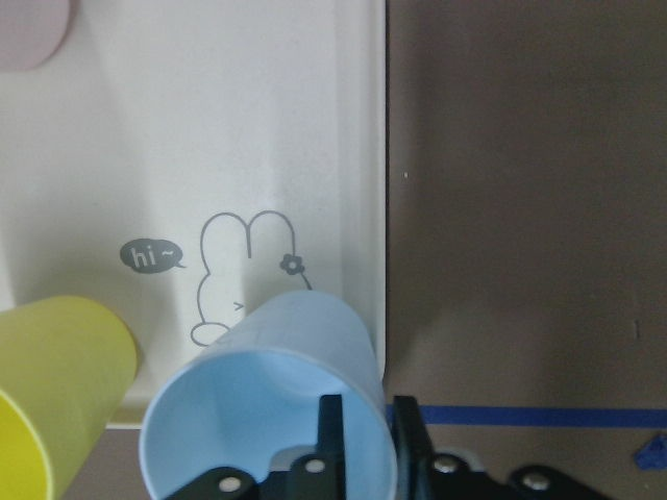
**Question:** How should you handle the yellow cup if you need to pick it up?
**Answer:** Grip its rim gently, without squeezing hard.

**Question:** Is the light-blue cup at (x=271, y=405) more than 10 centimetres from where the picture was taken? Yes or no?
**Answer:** Yes.

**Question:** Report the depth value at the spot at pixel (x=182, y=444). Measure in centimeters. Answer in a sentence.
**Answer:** It's roughly 16.5 centimetres from the lens.

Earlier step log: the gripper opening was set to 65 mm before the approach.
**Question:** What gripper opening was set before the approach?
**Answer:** 65 mm

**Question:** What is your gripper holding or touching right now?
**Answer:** The gripper has its jaws around the wall of the light-blue cup.

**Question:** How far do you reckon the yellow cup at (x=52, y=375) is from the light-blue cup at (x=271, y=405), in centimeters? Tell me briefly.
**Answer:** ~8.7 centimetres

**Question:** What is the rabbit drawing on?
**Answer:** The rabbit drawing is on the white tray.

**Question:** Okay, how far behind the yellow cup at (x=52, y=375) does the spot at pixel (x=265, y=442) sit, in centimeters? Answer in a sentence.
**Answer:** The spot at pixel (x=265, y=442) sits 3.5 centimetres further back.

